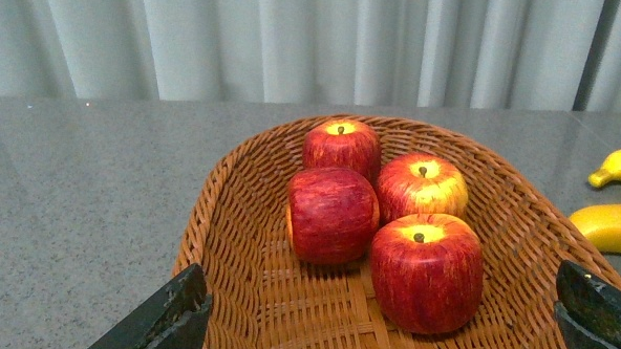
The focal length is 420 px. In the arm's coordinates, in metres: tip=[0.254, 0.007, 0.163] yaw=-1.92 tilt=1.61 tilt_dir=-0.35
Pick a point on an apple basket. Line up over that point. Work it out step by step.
Apple basket: at (226, 237)
Going straight down, the gripper lands: below the picture
Offset right in the picture ≈ -0.079 m
Offset up in the picture ≈ 0.151 m
Picture right, in the arm's axes = (cos(yaw), sin(yaw)) = (cos(-1.92), sin(-1.92)) = (-0.342, -0.940)
Picture up, in the arm's axes = (-sin(yaw), cos(yaw)) = (0.940, -0.342)
Move = offset right × picture right + offset up × picture up = -0.079 × (-0.342, -0.940) + 0.151 × (0.940, -0.342) = (0.169, 0.023) m
Target = tip + move = (0.254, 0.007) + (0.169, 0.023) = (0.423, 0.030) m
Distance to move = √(0.169² + 0.023²) = 0.171 m
Lined up already (within 0.02 m)? 0.171 ≥ 0.02, so no
